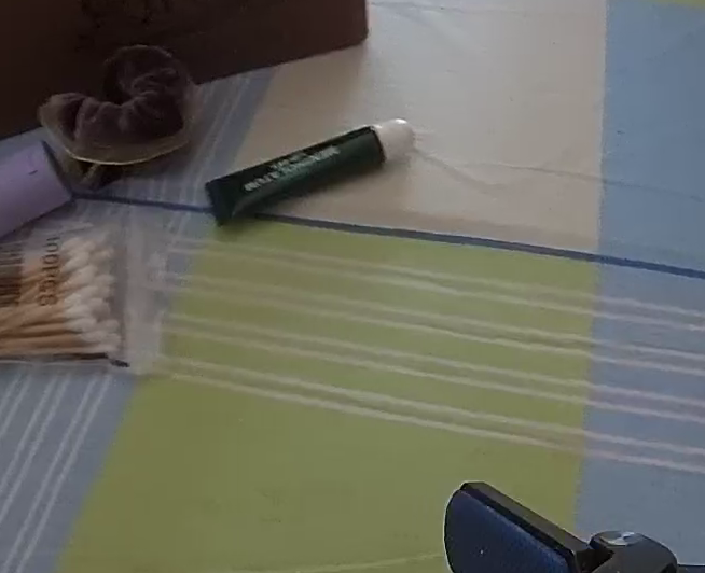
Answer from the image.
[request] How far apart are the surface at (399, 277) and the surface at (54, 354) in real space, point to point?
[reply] 0.124 m
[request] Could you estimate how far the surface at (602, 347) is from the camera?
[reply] 0.263 m
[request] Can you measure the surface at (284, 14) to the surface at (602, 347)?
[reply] 0.193 m
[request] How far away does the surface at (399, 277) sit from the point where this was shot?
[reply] 0.286 m
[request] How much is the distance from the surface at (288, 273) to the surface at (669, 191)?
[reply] 0.154 m
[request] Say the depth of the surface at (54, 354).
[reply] 0.265 m
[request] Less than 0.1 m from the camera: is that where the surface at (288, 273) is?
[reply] Nope
